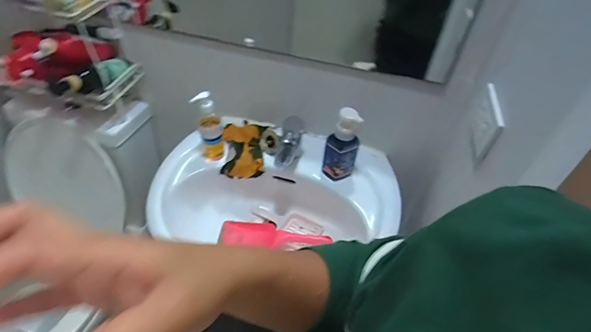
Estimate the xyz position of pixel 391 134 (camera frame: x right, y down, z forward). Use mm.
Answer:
(231, -75, 873)

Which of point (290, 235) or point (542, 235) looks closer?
point (542, 235)

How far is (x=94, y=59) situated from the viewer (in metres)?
0.79

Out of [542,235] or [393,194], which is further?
[393,194]

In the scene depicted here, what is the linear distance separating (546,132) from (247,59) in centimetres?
74.0

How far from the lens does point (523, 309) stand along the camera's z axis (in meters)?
0.16

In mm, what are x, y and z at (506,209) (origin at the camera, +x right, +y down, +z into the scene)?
(111, 23, 192)

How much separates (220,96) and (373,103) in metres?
0.48

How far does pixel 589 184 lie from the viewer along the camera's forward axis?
0.33 m

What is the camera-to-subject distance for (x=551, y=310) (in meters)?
0.16

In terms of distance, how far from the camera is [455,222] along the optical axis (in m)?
0.21

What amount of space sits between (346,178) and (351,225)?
11.0 centimetres

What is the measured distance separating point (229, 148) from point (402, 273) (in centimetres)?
73.8

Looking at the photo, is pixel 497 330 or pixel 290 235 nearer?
pixel 497 330

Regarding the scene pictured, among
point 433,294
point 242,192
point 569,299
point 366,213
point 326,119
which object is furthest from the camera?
point 326,119

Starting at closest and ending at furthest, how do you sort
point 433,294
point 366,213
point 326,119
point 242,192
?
point 433,294 → point 366,213 → point 242,192 → point 326,119

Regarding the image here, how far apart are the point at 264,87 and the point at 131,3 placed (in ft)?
1.27

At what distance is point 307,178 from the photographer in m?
0.88

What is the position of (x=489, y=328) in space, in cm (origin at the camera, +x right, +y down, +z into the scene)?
(8.9, 7.4, 16.8)

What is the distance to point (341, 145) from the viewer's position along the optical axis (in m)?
0.79

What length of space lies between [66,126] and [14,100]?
0.21m

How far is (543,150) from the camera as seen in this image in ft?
1.34

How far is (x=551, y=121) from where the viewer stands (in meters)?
0.37
